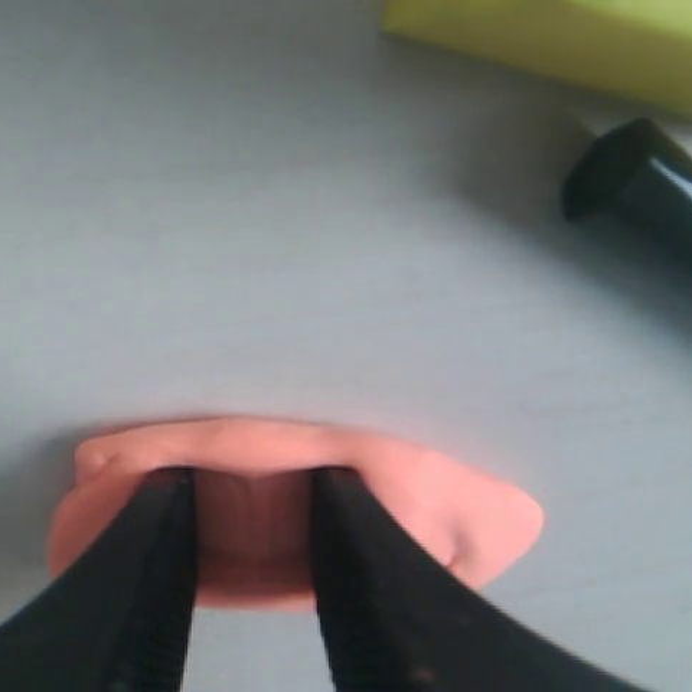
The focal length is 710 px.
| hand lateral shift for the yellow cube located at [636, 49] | 0.044 m right |
